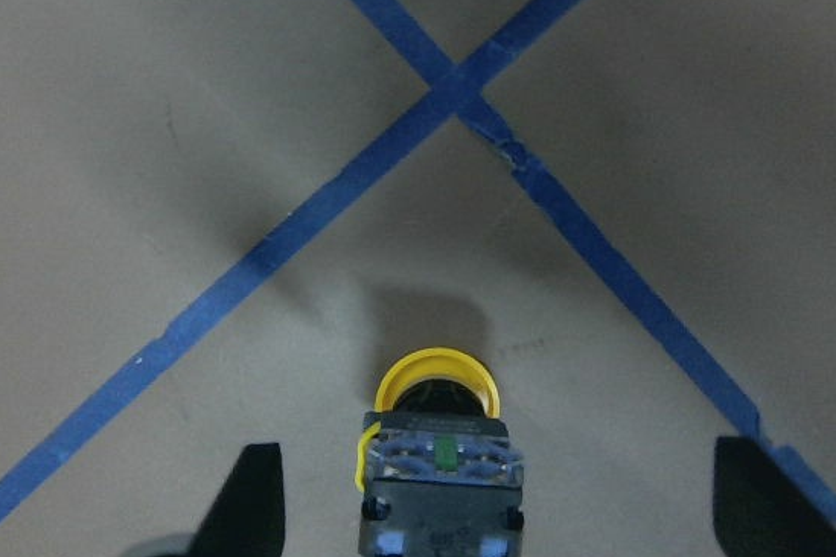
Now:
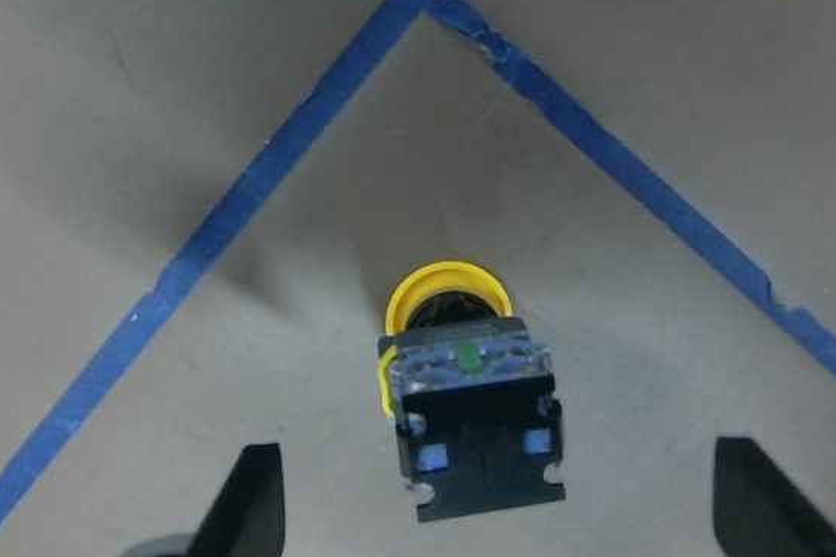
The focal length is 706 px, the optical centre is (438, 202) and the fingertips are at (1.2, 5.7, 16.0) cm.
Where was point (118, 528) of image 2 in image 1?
out of view
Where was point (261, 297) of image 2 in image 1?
[260, 359]
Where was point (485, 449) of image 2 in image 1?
[441, 546]
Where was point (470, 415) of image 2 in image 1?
[435, 510]
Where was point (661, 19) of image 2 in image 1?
[678, 151]
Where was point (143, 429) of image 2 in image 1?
[129, 470]
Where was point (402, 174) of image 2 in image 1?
[413, 259]
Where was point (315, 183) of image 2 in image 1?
[329, 257]
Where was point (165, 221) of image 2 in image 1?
[183, 274]
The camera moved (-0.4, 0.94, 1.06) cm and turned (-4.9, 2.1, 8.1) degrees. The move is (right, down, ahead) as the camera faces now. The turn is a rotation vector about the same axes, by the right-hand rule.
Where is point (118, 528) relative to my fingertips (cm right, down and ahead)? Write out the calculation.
Match in image 1: out of view, so can't triangulate
Depth ~ 22.3 cm
Right of the camera = (x - centre x) * depth / focal length = (118 - 438) * 22.3 / 706 = -10.1 cm
Down from the camera = (y - centre y) * depth / focal length = (528 - 202) * 22.3 / 706 = 10.3 cm
Offset = (right, down, depth) - fingertips = (-10.1, 10.3, 22.3) - (1.2, 5.7, 16.0) = (-11.3, 4.6, 6.3) cm
Between the fingers? no
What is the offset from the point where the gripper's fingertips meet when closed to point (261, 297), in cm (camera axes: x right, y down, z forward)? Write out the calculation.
Match in image 1: (260, 359)
Lens distortion: small
With the camera's turn undone = (260, 359) rotated by (4.9, -2.1, -8.1) degrees = (255, 323)
Parallax in y = 323 - 297 = 26 px
Pixels from centre = 323 - 202 = 121 px
Depth = (focal length * move down - pixels from centre * move ahead) / parallax = (706 * 0.94 - 121 * 1.06) / 26 = (663.64 - 128.26) / 26 = 535.38 / 26 = 20.6 cm
Right of the camera = (x - centre x) * depth / focal length = (261 - 438) * 20.6 / 706 = -5.2 cm
Down from the camera = (y - centre y) * depth / focal length = (297 - 202) * 20.6 / 706 = 2.8 cm
Offset = (right, down, depth) - fingertips = (-5.2, 2.8, 20.6) - (1.2, 5.7, 16.0) = (-6.4, -2.9, 4.6) cm
Between the fingers? no
